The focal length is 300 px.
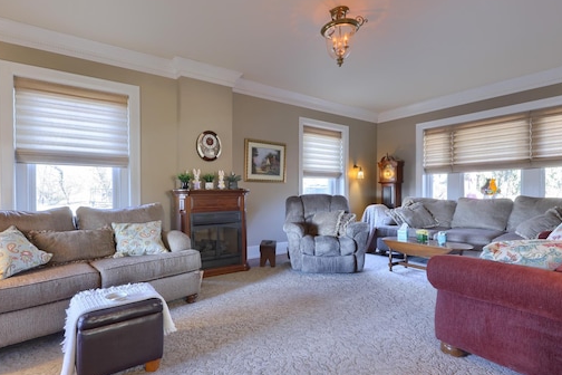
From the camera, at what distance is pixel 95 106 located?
3.41 meters

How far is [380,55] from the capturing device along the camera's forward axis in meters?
3.91

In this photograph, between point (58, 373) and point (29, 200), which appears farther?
point (29, 200)

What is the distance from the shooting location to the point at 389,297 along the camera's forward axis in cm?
318

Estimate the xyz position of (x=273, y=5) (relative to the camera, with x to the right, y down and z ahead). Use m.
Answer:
(-0.08, -1.63, 2.77)

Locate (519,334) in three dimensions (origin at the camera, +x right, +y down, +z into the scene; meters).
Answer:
(1.31, 0.82, 1.78)

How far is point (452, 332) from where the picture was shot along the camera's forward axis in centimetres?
205

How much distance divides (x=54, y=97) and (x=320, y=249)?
361 cm

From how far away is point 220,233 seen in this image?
4.00 m

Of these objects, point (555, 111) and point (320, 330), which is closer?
point (320, 330)

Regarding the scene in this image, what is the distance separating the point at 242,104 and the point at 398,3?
258 cm

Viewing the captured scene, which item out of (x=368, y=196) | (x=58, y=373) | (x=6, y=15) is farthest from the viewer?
(x=368, y=196)

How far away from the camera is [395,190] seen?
6264 millimetres

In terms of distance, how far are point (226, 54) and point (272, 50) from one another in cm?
57

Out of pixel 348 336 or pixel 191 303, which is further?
pixel 191 303

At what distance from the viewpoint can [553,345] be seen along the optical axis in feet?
5.48

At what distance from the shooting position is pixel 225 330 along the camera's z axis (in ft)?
7.60

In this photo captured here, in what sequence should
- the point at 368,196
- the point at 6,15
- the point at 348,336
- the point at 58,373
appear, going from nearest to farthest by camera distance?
1. the point at 58,373
2. the point at 348,336
3. the point at 6,15
4. the point at 368,196

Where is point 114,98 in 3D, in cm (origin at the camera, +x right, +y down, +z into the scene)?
(-204, -108, 354)

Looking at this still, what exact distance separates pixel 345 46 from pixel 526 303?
92.8 inches

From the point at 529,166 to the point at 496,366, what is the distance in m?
4.05

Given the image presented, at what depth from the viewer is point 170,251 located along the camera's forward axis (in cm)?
297

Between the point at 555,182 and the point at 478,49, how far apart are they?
2.44m
